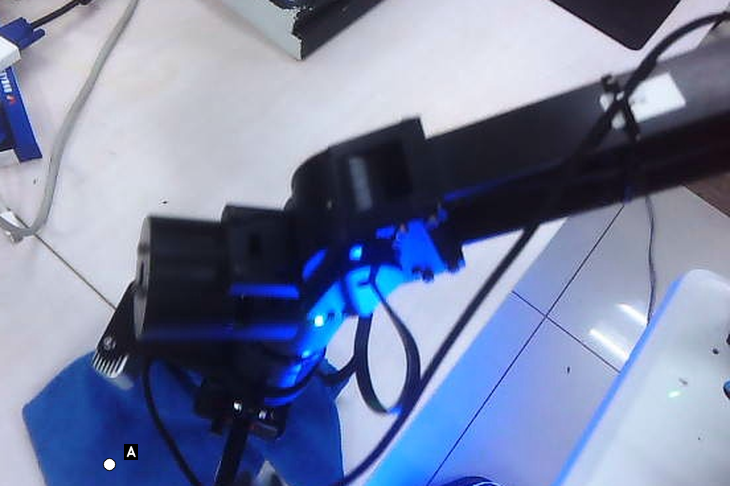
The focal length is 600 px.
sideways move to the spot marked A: Left 0.144 m.
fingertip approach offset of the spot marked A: 0.237 m.
